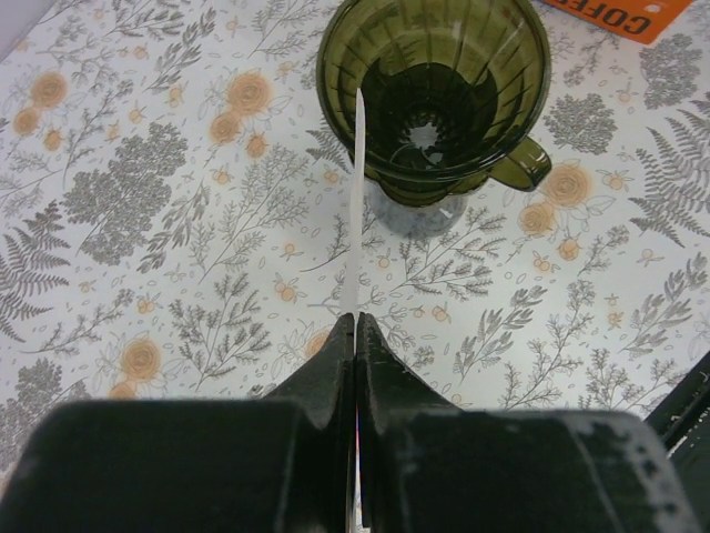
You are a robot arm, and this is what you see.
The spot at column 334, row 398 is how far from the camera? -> 0.079 meters.
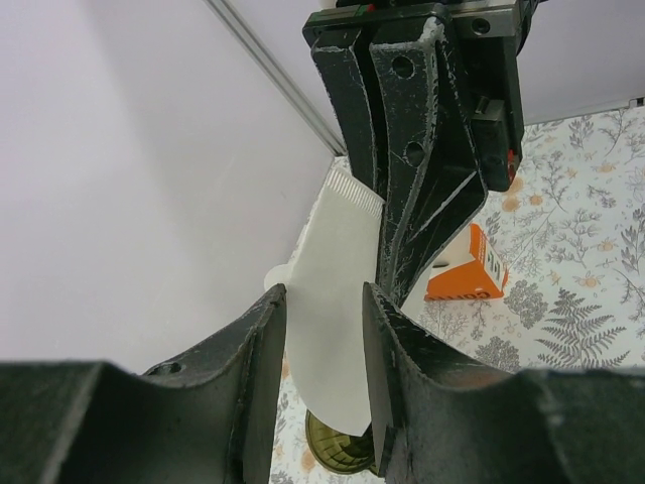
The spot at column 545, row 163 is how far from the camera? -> 0.667 meters.
